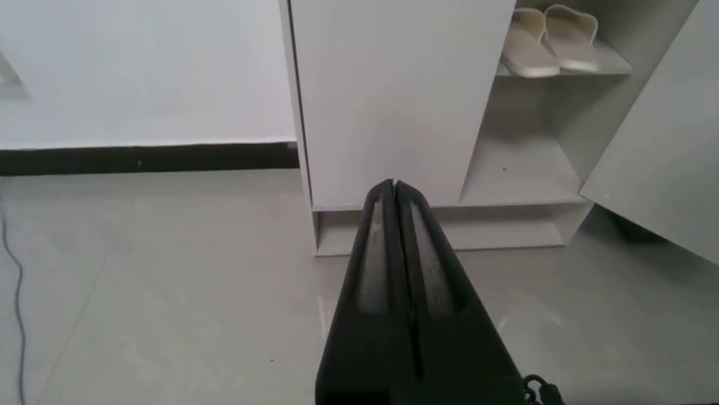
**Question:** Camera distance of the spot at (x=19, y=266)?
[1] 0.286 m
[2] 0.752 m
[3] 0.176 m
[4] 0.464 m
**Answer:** 2

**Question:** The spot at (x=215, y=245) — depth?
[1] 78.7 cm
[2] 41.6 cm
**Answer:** 1

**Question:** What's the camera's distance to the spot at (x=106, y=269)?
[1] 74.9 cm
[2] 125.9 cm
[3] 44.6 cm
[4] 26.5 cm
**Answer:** 1

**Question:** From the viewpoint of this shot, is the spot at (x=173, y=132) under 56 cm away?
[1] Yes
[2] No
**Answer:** 2

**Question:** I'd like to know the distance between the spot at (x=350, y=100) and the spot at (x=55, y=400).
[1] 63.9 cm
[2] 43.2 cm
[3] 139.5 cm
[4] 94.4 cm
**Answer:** 1

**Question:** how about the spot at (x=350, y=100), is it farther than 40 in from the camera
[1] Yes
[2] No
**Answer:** 2

